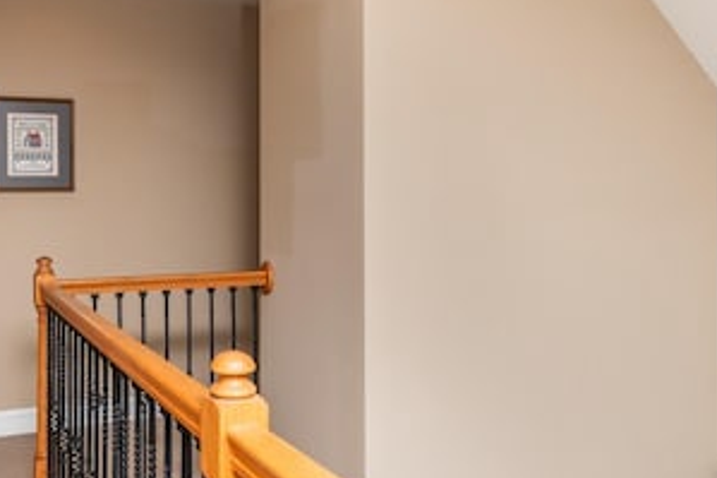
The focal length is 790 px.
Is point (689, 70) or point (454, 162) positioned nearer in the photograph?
point (454, 162)

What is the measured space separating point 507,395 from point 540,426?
0.67 ft

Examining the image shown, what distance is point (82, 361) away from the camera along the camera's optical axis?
2.12 meters

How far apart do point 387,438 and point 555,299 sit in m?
0.87

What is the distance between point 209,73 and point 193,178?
611 mm

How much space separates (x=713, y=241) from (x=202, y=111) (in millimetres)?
2538

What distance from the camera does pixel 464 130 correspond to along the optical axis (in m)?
2.89

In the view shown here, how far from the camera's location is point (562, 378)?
3.18 meters

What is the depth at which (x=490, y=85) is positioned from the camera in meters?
2.94

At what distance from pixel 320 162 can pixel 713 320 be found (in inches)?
71.8

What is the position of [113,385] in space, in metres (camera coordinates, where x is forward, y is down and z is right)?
(1.69, 0.32, -0.54)

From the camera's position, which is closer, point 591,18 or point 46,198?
point 591,18

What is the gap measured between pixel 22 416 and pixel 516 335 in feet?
8.04

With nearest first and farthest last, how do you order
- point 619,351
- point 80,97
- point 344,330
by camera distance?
point 344,330 → point 619,351 → point 80,97

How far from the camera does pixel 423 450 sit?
2.84 m

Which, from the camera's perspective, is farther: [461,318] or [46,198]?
[46,198]

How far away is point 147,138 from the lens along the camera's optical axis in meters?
4.14

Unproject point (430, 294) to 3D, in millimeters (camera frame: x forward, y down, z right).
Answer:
(2831, 187, 232)

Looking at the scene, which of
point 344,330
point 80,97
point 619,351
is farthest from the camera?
point 80,97

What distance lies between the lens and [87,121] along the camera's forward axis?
3.94m

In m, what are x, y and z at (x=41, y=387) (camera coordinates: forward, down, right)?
(2.73, 0.54, -1.15)

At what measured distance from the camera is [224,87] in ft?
14.4

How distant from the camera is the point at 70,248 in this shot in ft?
12.9
